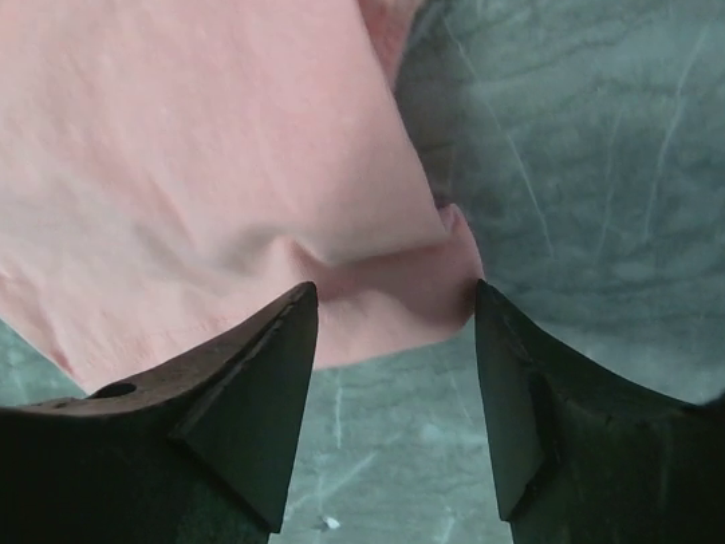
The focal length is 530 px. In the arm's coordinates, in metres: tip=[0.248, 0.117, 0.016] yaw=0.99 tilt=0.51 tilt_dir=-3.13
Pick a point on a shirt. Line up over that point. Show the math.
Shirt: pixel (416, 288)
Going straight down, the gripper lands at: (394, 297)
Gap right in the image ≈ 0.006 m
Gap up in the image ≈ 0.004 m
Image right, in the arm's axes = (cos(yaw), sin(yaw)) = (cos(0.99), sin(0.99)) = (0.549, 0.836)
Image up, in the arm's axes = (-sin(yaw), cos(yaw)) = (-0.836, 0.549)
Move = gap right × image right + gap up × image up = 0.006 × (0.549, 0.836) + 0.004 × (-0.836, 0.549) = (0.000, 0.007) m
Target = tip + move = (0.248, 0.117) + (0.000, 0.007) = (0.248, 0.124) m
Distance to move = √(0.000² + 0.007²) = 0.007 m
Already lined up (within 0.02 m)? 0.007 < 0.02, so yes
